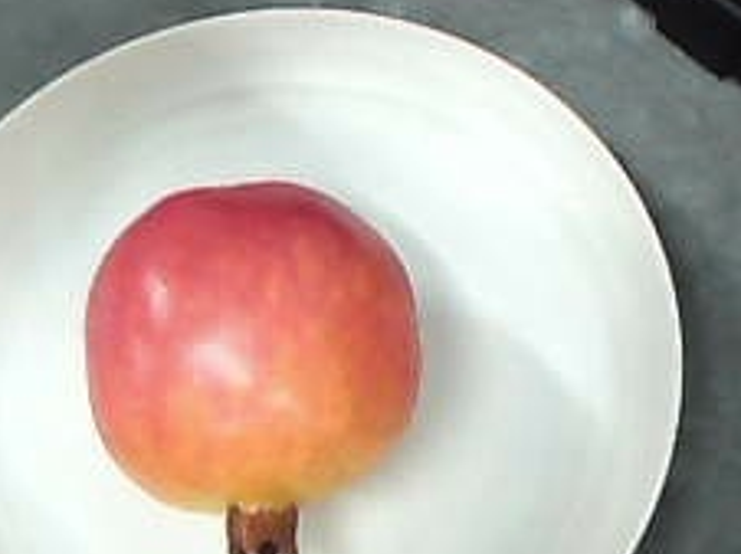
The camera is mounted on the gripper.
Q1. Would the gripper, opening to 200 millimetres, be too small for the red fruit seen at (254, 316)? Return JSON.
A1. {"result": false}

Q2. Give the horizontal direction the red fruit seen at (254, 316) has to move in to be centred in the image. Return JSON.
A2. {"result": "right"}

